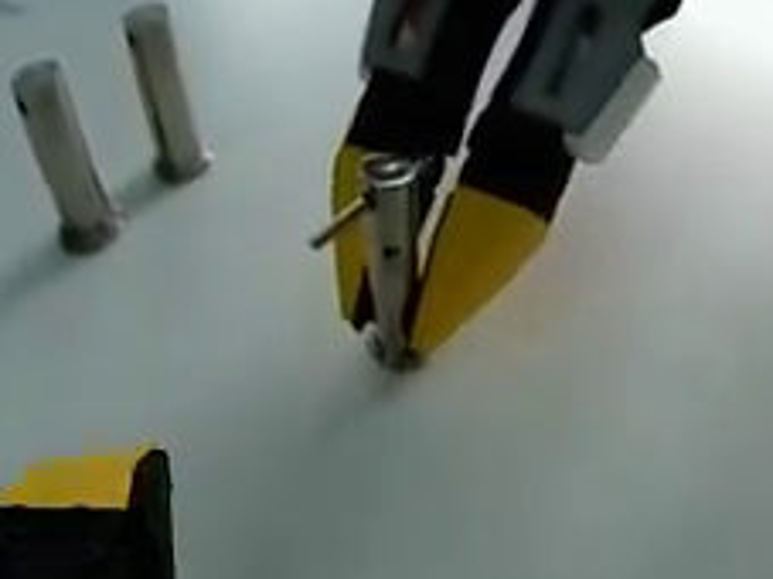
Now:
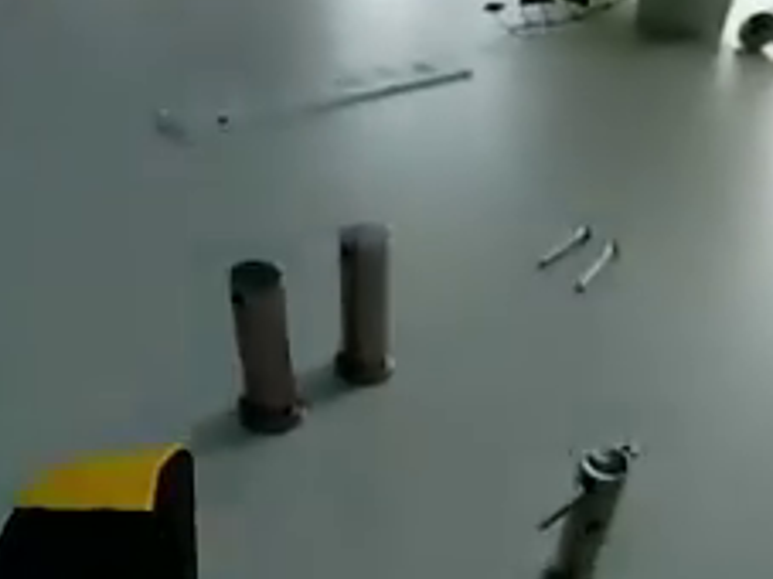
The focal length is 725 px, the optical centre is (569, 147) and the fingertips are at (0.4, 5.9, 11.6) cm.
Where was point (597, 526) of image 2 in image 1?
[397, 250]
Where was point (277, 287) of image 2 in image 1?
[58, 85]
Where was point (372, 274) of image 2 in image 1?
[160, 54]
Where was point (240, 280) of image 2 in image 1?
[21, 88]
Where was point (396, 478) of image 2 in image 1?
[209, 258]
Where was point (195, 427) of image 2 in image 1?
[21, 263]
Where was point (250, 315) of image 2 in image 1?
[42, 127]
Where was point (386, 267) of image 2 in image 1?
[174, 45]
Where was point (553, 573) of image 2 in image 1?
[356, 303]
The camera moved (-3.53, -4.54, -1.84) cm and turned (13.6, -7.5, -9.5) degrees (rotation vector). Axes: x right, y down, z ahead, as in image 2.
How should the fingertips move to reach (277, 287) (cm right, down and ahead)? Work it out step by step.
Match in image 1: (58, 85)
Lens distortion: too large to triangulate
Estimated depth ~ 22.5 cm
Right of the camera ~ -9.8 cm
Down from the camera ~ 4.7 cm
Offset = (right, down, depth) - fingertips = (-9.8, 4.7, 22.5) - (0.4, 5.9, 11.6) = (-10.2, -1.2, 10.9) cm
Would the fingertips close on that exact spot? no
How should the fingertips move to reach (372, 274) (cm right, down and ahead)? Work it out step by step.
Match in image 1: (160, 54)
Lens distortion: too large to triangulate
Estimated depth ~ 26.1 cm
Right of the camera ~ -7.4 cm
Down from the camera ~ 4.8 cm
Offset = (right, down, depth) - fingertips = (-7.4, 4.8, 26.1) - (0.4, 5.9, 11.6) = (-7.8, -1.1, 14.5) cm
Would the fingertips close on that exact spot? no
